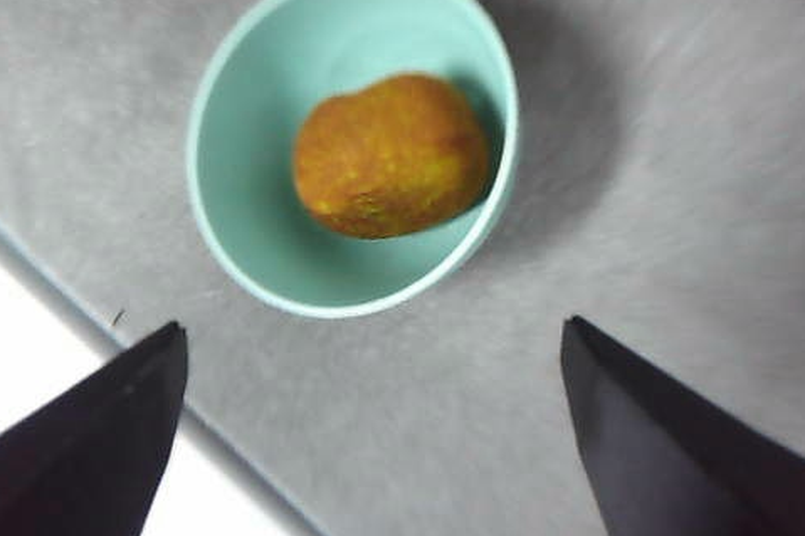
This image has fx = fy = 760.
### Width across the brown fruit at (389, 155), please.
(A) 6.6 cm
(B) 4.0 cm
A

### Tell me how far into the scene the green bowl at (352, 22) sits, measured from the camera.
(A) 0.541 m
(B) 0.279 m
B

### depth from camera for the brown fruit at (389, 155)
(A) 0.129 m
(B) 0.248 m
B

